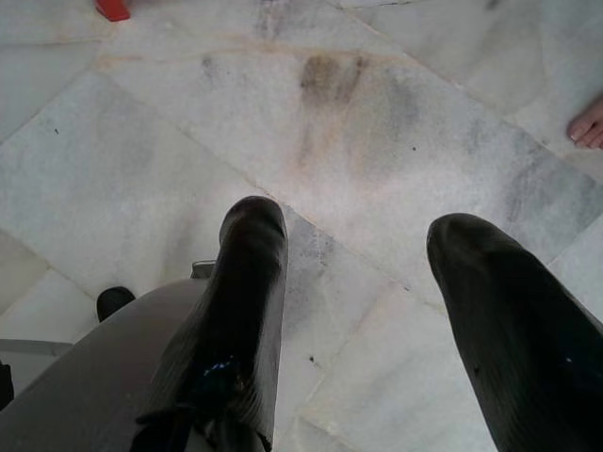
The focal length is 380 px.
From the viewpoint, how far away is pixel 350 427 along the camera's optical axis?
0.641 metres

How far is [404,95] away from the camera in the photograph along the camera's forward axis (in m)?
0.638

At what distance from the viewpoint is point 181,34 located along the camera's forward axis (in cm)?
64.3

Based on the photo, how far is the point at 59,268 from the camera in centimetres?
64.9

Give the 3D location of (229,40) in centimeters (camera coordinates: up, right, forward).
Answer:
(31.0, -12.3, 64.1)

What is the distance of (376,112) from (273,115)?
0.172 m

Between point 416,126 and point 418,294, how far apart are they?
281mm

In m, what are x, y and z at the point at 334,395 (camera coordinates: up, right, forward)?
(-0.289, 0.055, 0.640)

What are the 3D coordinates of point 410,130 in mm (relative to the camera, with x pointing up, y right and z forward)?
(157, 182, 638)

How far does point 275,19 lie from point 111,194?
0.407 meters

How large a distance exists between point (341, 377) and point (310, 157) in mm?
372

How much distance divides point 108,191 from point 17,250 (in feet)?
0.619

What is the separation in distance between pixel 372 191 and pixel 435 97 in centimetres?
19.1

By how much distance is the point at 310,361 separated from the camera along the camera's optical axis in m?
0.639

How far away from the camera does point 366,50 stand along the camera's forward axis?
2.093ft

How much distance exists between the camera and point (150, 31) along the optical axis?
0.643 meters

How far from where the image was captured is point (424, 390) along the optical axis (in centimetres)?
63.7

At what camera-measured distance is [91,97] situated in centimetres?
64.8
